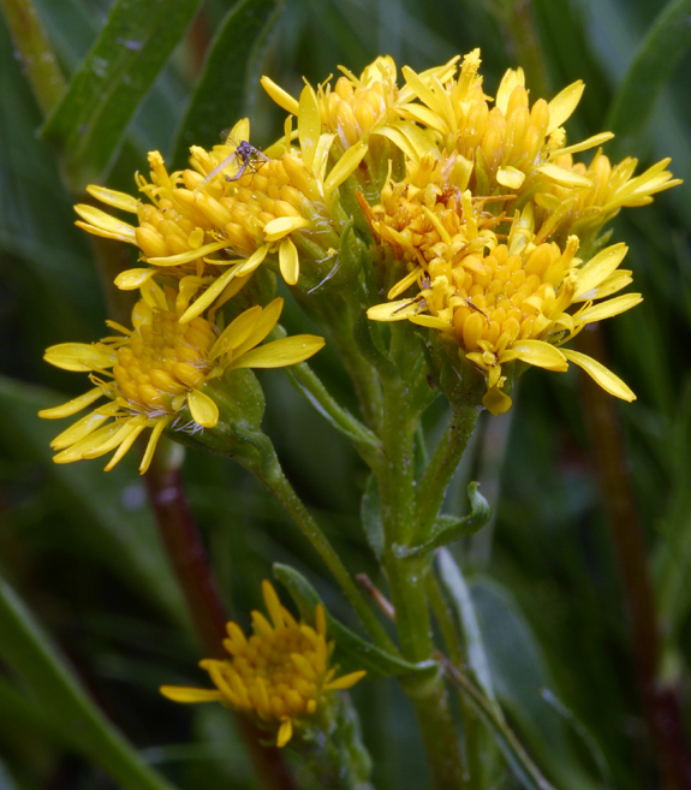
Distance of the yellow flower cluster at (427, 238) from the lens?
[1] 5.1 cm
[2] 9.4 cm
=> [2]
how far the green stem at (320, 544) from the yellow flower cluster at (427, 238)
[1] 1.3 cm
[2] 5.2 cm
[3] 2.6 cm
=> [3]
How far does the green leaf at (468, 625) lie from the point of view of this shot?
[1] 16.8 cm
[2] 11.4 cm
[3] 25.0 cm
[4] 7.7 cm
=> [2]
Tell me the distance between the camera and the fly on flower at (240, 159).
[1] 5.5 cm
[2] 10.0 cm
[3] 18.2 cm
[4] 3.0 cm
=> [2]
What distance separates the yellow flower at (162, 374) from the camera?
[1] 19.6 cm
[2] 9.7 cm
[3] 39.8 cm
=> [2]
Roughly how far is the green leaf at (468, 625) from the lanceolate leaf at (345, 635) in the actual scene in cm?
=> 1.8 cm.
Would the green stem at (320, 544) be more than 7 cm from the camera in this shot?
[1] Yes
[2] No
=> [1]
How far apart, point to point, are the fly on flower at (240, 159) and the yellow flower at (162, 374) in cm?
=> 1.9 cm.
